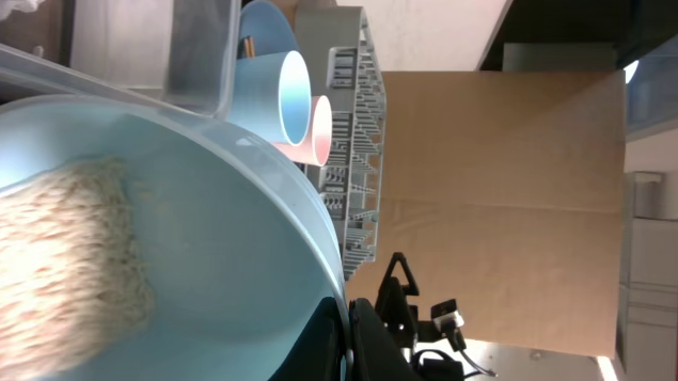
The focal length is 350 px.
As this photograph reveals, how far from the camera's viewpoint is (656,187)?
272.1cm

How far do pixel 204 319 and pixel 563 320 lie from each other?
1.183m

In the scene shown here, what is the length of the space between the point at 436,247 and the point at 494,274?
19.3cm

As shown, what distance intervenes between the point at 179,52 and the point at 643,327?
12.415 feet

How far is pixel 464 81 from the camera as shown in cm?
108.2

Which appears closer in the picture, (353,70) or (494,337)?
(353,70)

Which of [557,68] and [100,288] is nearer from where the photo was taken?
[100,288]

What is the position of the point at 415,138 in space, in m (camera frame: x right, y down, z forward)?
(0.247, -0.168, 1.114)

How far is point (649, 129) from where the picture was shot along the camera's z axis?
6.010 ft

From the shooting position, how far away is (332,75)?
512 millimetres

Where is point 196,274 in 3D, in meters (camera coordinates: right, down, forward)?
(-0.057, 0.034, 0.140)

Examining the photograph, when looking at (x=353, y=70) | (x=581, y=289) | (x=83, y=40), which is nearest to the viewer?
(x=83, y=40)

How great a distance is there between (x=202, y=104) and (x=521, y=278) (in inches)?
43.96

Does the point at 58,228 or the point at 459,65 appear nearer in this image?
the point at 58,228

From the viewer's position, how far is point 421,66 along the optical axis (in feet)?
3.537

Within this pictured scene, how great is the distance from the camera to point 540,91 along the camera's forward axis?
103.5cm

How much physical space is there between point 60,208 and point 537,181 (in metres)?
1.152

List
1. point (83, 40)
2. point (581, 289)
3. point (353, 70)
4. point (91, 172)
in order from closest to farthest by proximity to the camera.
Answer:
1. point (91, 172)
2. point (83, 40)
3. point (353, 70)
4. point (581, 289)

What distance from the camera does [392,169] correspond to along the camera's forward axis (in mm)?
1128

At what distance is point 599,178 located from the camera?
1.000m

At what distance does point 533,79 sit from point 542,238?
0.482 m

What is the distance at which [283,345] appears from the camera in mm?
136

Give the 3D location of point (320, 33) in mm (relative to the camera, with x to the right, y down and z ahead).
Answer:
(-27, -233, 515)
